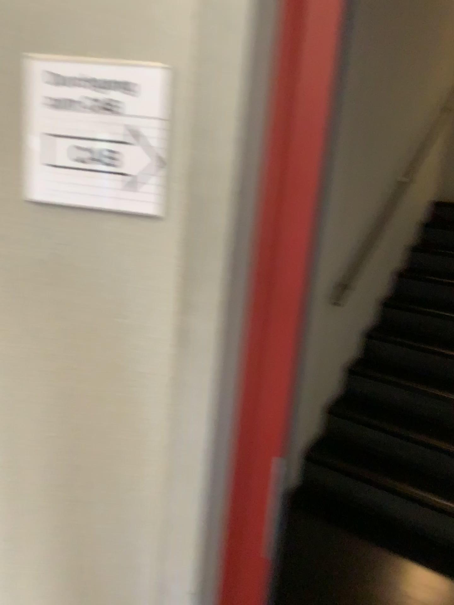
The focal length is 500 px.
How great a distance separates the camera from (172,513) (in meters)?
0.85

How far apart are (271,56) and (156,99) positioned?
178 mm

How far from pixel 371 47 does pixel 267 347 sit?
190 cm

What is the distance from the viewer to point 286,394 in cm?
88

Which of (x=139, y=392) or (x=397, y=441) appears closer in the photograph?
(x=139, y=392)

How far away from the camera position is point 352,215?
8.07 ft

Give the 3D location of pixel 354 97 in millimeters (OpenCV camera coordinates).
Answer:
(568, -879, 2217)

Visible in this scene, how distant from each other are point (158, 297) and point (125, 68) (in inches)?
13.2

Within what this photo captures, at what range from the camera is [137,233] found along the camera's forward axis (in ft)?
2.54

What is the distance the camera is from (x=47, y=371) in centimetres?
86

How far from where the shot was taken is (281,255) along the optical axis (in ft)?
2.70

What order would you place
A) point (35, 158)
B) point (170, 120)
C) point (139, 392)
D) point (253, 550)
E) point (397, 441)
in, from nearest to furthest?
point (170, 120) → point (35, 158) → point (139, 392) → point (253, 550) → point (397, 441)

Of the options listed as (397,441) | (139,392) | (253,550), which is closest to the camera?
(139,392)

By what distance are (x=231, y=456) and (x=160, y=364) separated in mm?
220

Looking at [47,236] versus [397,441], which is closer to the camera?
[47,236]

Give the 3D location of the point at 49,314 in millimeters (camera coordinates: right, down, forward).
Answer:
(-291, 30, 828)

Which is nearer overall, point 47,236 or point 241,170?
point 241,170

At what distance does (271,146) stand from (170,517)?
638 mm

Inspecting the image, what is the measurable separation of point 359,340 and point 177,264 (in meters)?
2.55

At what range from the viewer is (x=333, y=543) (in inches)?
88.6

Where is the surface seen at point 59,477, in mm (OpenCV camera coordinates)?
(-300, 327, 903)

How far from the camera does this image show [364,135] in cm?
240

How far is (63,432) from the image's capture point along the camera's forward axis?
873mm
